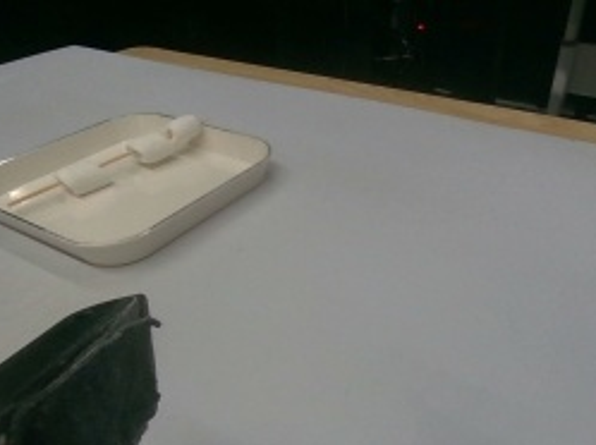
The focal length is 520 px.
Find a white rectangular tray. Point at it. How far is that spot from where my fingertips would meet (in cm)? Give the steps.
Where the fingertips would meet: at (394, 326), depth: about 11.2 cm
White rectangular tray: at (108, 226), depth: about 30.7 cm
Ahead = object depth - fingertip depth = 30.7 - 11.2 = 19.5 cm
Right of the fingertips: about -15.3 cm
Down from the fingertips: about -4.5 cm
Distance = sqrt(ahead^2 + right^2 + down^2) = sqrt(19.5^2 + (-15.3)^2 + (-4.5)^2) = 25.2 cm
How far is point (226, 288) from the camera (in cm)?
26.3
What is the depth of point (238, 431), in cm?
19.7
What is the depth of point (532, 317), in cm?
24.4
